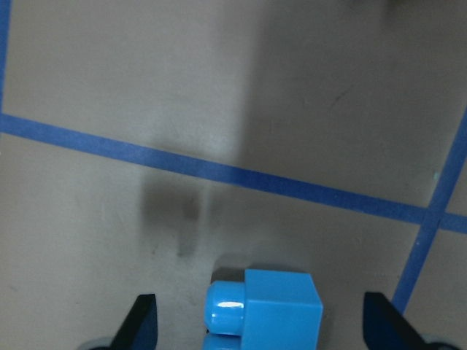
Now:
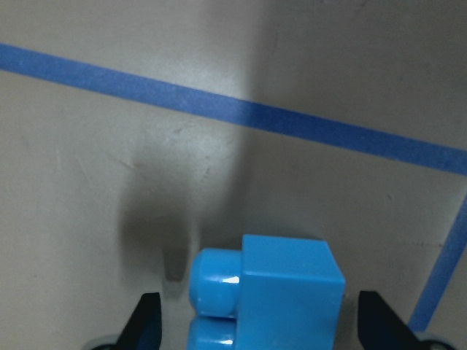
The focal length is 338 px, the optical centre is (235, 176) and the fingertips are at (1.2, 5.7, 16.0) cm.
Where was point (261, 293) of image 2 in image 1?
[259, 316]
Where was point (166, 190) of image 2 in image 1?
[185, 235]
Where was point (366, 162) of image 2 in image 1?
[339, 214]
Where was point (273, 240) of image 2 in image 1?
[268, 274]
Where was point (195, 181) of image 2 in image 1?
[208, 229]
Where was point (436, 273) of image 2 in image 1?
[397, 298]
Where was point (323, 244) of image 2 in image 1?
[307, 276]
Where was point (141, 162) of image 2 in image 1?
[167, 215]
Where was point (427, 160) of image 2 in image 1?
[385, 212]
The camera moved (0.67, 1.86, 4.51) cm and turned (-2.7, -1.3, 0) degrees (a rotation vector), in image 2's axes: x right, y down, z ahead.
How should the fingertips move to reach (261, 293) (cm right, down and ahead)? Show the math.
Match in image 1: (259, 316)
Lens distortion: small
Without the rotation = (259, 316) rotated by (2.7, 1.3, 0) degrees = (266, 298)
Parallax in x = 266 - 261 = 5 px, too small to triangulate
Estimated depth ≈ 12.5 cm
Right of the camera = (x - centre x) * depth / focal length = (261 - 235) * 12.5 / 338 = 1.0 cm
Down from the camera = (y - centre y) * depth / focal length = (293 - 176) * 12.5 / 338 = 4.3 cm
From the fingertips = (right, down, depth) - fingertips = (1.0, 4.3, 12.5) - (1.2, 5.7, 16.0) = (-0.2, -1.4, -3.5) cm
Is that point where the fingertips would close? no
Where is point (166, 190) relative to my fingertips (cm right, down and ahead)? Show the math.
Match in image 1: (185, 235)
Lens distortion: small
Without the rotation = (185, 235) rotated by (2.7, 1.3, 0) degrees = (193, 219)
Parallax in y = 219 - 190 = 29 px
Pixels from centre = 219 - 176 = 43 px
Depth = (focal length * move down - pixels from centre * move ahead) / parallax = (338 * 1.86 - 43 * 4.51) / 29 = (628.68 - 193.93) / 29 = 434.75 / 29 = 15.0 cm
Right of the camera = (x - centre x) * depth / focal length = (166 - 235) * 15.0 / 338 = -3.1 cm
Down from the camera = (y - centre y) * depth / focal length = (190 - 176) * 15.0 / 338 = 0.6 cm
From the fingertips = (right, down, depth) - fingertips = (-3.1, 0.6, 15.0) - (1.2, 5.7, 16.0) = (-4.3, -5.1, -1.0) cm
Is that point where the fingertips would close? no
